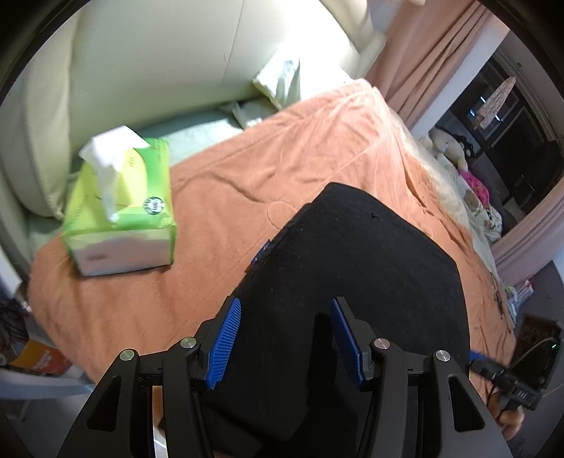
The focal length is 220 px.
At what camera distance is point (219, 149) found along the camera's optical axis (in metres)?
0.277

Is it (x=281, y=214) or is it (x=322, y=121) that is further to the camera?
(x=322, y=121)

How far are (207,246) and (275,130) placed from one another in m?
0.225

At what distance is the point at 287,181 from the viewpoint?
0.313 m

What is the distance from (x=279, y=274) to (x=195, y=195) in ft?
0.482

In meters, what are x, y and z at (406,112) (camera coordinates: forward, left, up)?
(1.108, -0.863, 0.913)

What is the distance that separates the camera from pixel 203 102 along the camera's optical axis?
0.311 metres

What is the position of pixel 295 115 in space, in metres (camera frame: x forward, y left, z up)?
(0.330, -0.024, 0.226)

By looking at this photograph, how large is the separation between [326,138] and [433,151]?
1.440 meters

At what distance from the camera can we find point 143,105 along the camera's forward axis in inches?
8.56

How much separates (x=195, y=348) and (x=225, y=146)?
0.284 m

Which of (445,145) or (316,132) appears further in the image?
(445,145)

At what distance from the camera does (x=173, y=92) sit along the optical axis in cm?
24.2

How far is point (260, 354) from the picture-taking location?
114mm

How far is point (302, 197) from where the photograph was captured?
1.030 ft

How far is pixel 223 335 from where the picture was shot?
0.283 ft

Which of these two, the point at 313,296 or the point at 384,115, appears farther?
the point at 384,115
